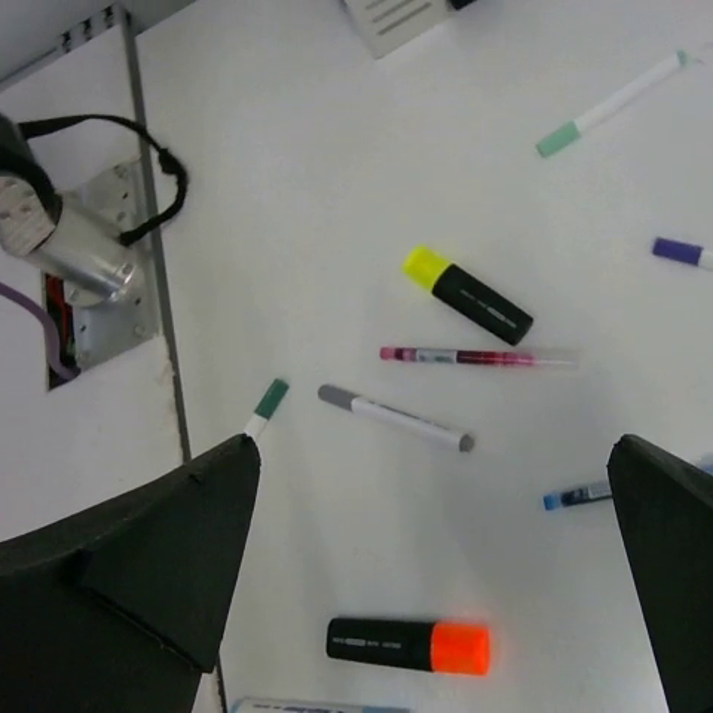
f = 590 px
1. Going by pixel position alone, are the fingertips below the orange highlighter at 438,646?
no
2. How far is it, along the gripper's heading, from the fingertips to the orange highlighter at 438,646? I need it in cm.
about 1.8 centimetres
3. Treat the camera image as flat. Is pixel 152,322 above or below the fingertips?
above
